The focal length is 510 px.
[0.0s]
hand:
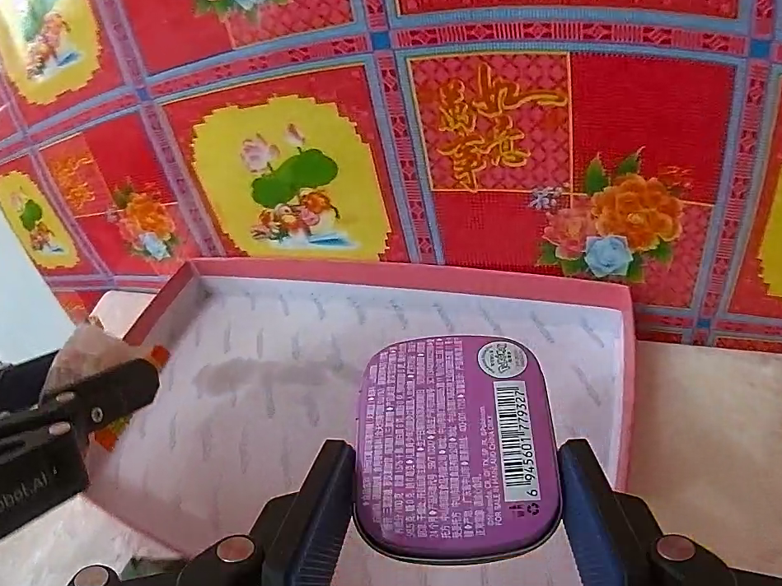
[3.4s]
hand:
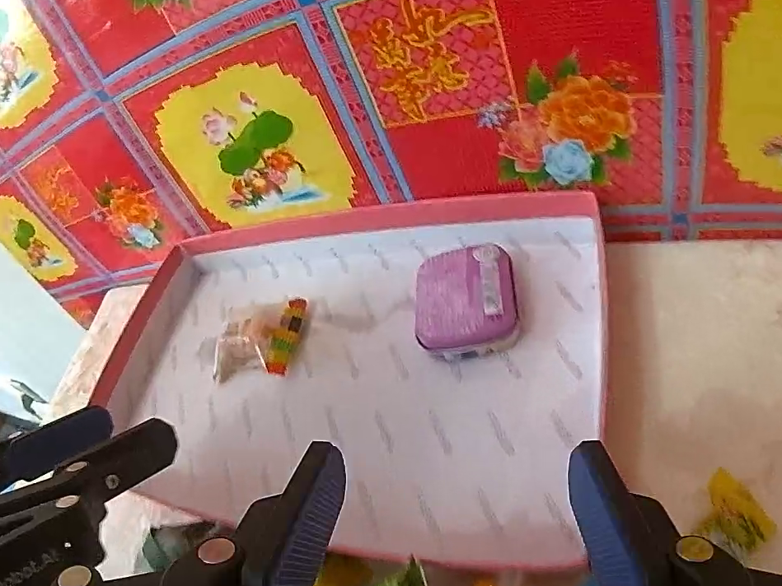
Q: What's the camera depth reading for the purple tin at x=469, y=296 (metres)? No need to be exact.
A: The image puts the purple tin at x=469, y=296 at a depth of 0.23 metres.
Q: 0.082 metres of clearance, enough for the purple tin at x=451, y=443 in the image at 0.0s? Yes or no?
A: yes
